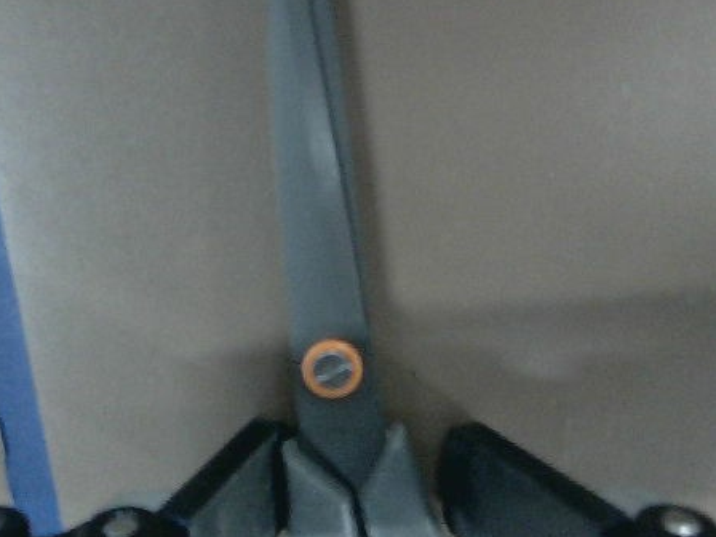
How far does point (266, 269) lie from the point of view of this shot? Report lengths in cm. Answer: I'd say 13.9 centimetres.
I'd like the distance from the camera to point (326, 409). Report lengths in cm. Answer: Roughly 13.7 centimetres.
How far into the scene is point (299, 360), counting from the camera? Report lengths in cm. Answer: About 13.7 centimetres.
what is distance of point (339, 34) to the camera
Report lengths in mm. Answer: Roughly 126 millimetres.
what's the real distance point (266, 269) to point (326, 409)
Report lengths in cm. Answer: About 2.9 centimetres, straight-line.
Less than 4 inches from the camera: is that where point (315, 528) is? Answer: No.
